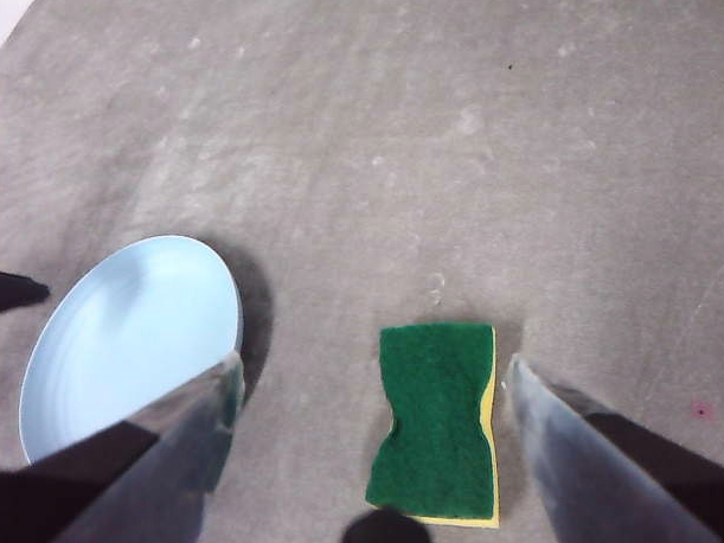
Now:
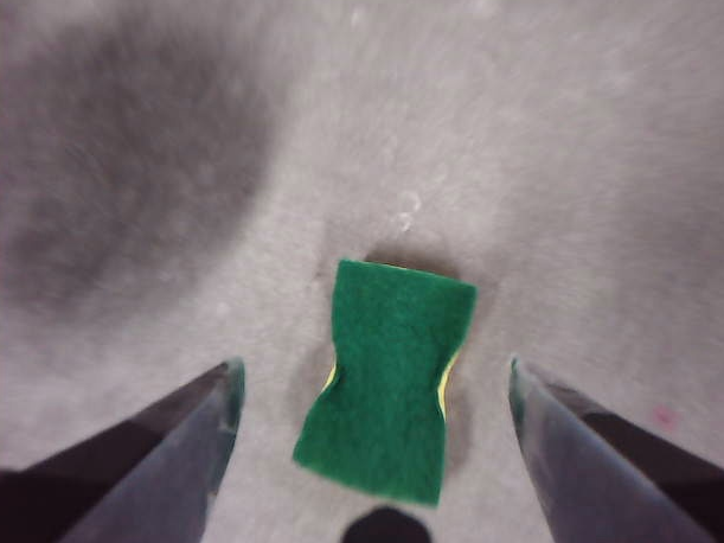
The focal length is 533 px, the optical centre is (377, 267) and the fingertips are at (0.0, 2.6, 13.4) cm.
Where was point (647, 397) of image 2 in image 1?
[677, 394]
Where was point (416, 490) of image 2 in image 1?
[472, 505]
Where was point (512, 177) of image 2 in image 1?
[515, 241]
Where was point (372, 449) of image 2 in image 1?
[428, 476]
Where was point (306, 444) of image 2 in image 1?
[374, 484]
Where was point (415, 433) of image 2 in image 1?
[462, 455]
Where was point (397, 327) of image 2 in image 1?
[431, 370]
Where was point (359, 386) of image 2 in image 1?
[411, 427]
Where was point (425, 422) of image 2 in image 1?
[471, 446]
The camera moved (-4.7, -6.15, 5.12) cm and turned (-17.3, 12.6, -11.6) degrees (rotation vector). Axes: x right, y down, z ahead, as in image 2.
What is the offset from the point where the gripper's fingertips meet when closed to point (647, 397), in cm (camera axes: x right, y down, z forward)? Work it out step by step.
Match in image 1: (677, 394)
Lens distortion: small
With the camera's turn undone = (677, 394) rotated by (17.3, -12.6, 11.6) degrees = (518, 267)
Disparity in y = 267 − 397 = -130 px
Pixels from centre = 267 − 267 = 0 px
Depth = (focal length × move down − pixels from centre × move ahead) ÷ disparity = (533 × (-6.15) − 0 × 5.12) ÷ (-130) = (-3277.95 − 0) ÷ (-130) = -3277.95 ÷ (-130) = 25.2 cm
Right of the camera ≈ 12.6 cm
Down from the camera ≈ 6.1 cm
From the fingertips = (right, down, depth) − fingertips = (12.6, 6.1, 25.2) − (0.0, 2.6, 13.4) = (12.6, 3.5, 11.8) cm
Between the fingers? no
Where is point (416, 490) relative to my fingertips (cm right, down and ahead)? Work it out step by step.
Match in image 1: (472, 505)
Lens distortion: small
With the camera's turn undone = (472, 505) rotated by (17.3, -12.6, 11.6) degrees = (321, 331)
Disparity in y = 331 − 490 = -159 px
Pixels from centre = 331 − 267 = 64 px
Depth = (focal length × move down − pixels from centre × move ahead) ÷ disparity = (533 × (-6.15) − 64 × 5.12) ÷ (-159) = (-3277.95 − 327.68) ÷ (-159) = -3605.63 ÷ (-159) = 22.7 cm
Right of the camera = (x − centre x) × depth ÷ focal length = (416 − 377) × 22.7 ÷ 533 = 1.7 cm
Down from the camera = (y − centre y) × depth ÷ focal length = (490 − 267) × 22.7 ÷ 533 = 9.5 cm
From the fingertips = (right, down, depth) − fingertips = (1.7, 9.5, 22.7) − (0.0, 2.6, 13.4) = (1.7, 6.9, 9.3) cm
Between the fingers? no
